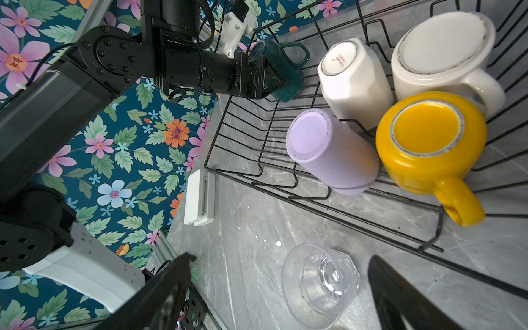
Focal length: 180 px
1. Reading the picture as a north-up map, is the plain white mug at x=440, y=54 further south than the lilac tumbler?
no
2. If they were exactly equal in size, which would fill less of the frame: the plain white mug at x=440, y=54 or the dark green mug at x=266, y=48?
the dark green mug
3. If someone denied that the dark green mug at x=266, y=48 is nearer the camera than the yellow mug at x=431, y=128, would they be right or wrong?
right
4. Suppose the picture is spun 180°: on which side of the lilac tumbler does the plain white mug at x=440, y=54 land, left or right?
left
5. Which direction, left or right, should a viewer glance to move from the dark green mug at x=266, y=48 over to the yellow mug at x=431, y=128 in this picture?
right
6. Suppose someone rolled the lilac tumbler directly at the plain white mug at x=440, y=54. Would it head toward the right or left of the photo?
right
